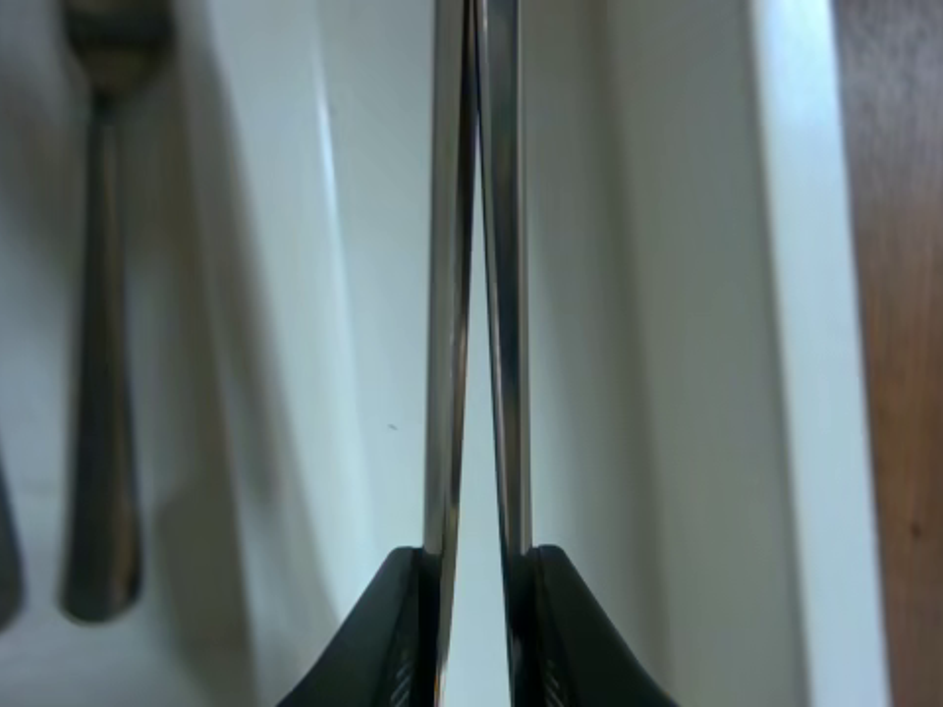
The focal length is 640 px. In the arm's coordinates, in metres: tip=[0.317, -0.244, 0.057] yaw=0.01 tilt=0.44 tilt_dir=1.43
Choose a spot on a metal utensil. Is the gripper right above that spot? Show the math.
Metal utensil: pixel (120, 40)
Spot straight below the gripper: (462, 487)
Offset right in the picture: about -0.076 m
Offset up in the picture: about 0.101 m
Picture right, in the arm's axes = (cos(yaw), sin(yaw)) = (cos(0.01), sin(0.01)) = (1.000, 0.010)
Picture up, in the arm's axes = (-sin(yaw), cos(yaw)) = (-0.010, 1.000)
Move = offset right * picture right + offset up * picture up = -0.076 * (1.000, 0.010) + 0.101 * (-0.010, 1.000) = (-0.077, 0.100) m
New position = tip + move = (0.317, -0.244) + (-0.077, 0.100) = (0.240, -0.144) m
Length of the move = sqrt((-0.077)^2 + 0.100^2) = 0.126 m
Lined up (within 0.02 m)? 0.126 >= 0.02, so no
